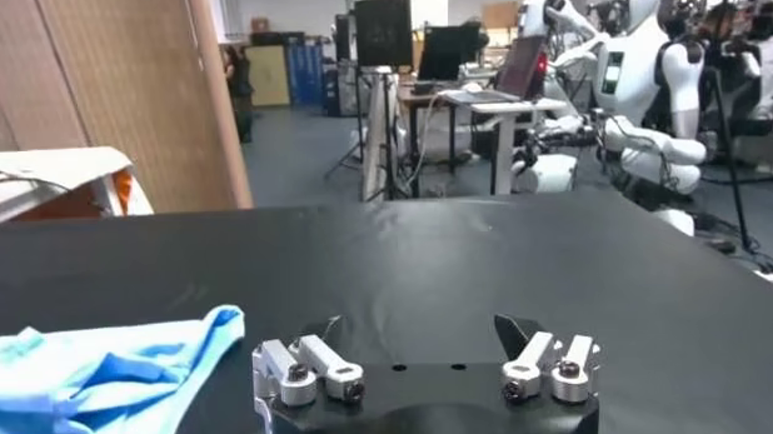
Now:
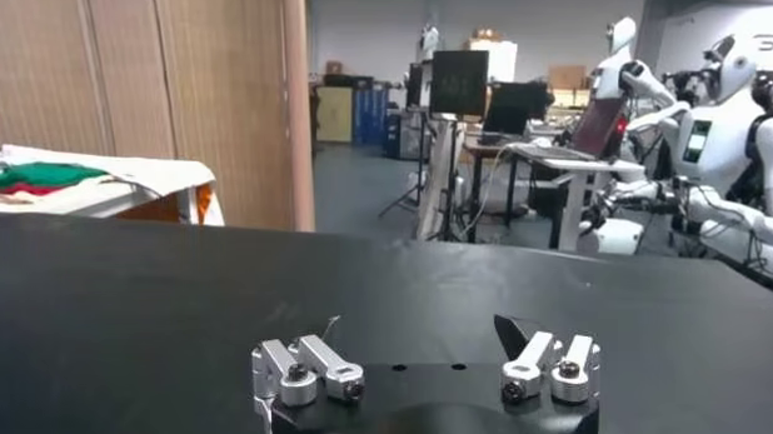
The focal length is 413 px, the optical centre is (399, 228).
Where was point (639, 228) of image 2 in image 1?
[574, 161]
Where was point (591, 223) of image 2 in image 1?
[525, 162]
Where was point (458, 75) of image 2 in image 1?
[382, 25]
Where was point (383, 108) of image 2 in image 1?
[318, 64]
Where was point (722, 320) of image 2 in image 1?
[600, 245]
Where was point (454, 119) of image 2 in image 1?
[386, 71]
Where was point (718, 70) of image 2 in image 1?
[627, 0]
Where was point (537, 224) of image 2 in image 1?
[478, 168]
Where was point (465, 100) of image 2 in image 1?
[392, 51]
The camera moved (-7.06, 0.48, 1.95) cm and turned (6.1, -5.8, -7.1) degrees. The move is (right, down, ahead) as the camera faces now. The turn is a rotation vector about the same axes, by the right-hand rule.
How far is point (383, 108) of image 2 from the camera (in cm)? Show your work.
Match in image 1: (318, 64)
Lens distortion: small
Corrected for the turn = (318, 64) rotated by (-6.1, 5.8, 7.1) degrees = (380, 109)
Disparity in x = 380 - 383 = -3 px, too small to triangulate
Estimated depth ≈ 682.0 cm
